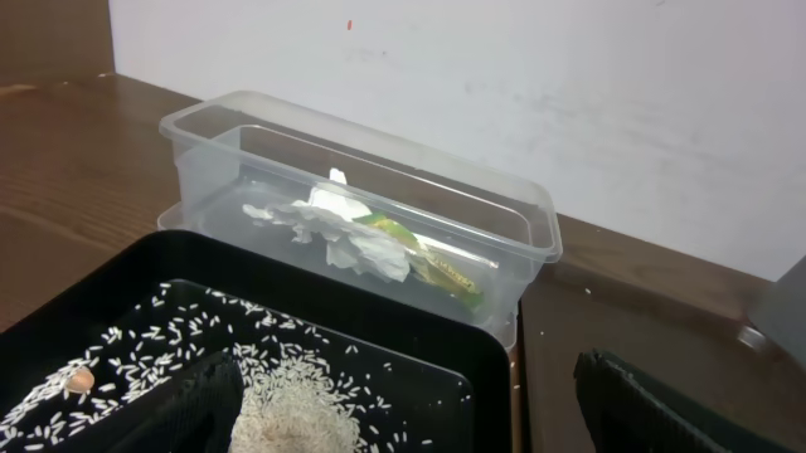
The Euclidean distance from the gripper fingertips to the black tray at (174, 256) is 28 centimeters.
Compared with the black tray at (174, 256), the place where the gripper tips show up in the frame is lower.
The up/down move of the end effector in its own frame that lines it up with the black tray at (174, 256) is 8 centimeters down.
